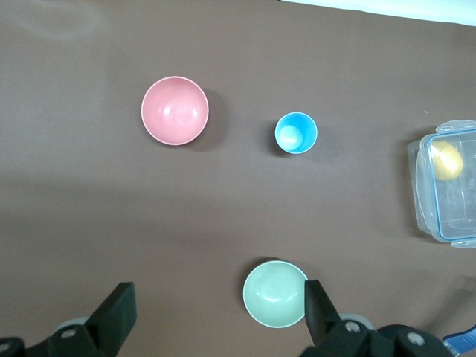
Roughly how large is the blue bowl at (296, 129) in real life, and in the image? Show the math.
True span ≈ 8.2 cm
Edge pixels: (275, 133), (317, 133)
Span in the image = 317 - 275 = 42 px
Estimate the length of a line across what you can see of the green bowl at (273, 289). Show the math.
True span ≈ 13.5 cm
Edge pixels: (271, 326), (277, 260)
Span in the image = √((277 - 271)² + (326 - 260)²) = 66 px
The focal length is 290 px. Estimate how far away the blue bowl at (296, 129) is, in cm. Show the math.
Depth = focal length · true span / span in the image = 290 · 8.2 / 42 = 56.6 cm
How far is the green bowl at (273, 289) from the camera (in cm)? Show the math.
Depth = focal length · true span / span in the image = 290 · 13.5 / 66 = 59.3 cm
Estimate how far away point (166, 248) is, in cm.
61.9
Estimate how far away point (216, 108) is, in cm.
60.6
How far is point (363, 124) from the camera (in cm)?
59.9
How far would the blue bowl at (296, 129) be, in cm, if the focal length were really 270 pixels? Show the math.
Depth = focal length · true span / span in the image = 270 · 8.2 / 42 = 52.7 cm
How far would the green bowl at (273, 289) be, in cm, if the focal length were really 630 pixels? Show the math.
Depth = focal length · true span / span in the image = 630 · 13.5 / 66 = 128.9 cm
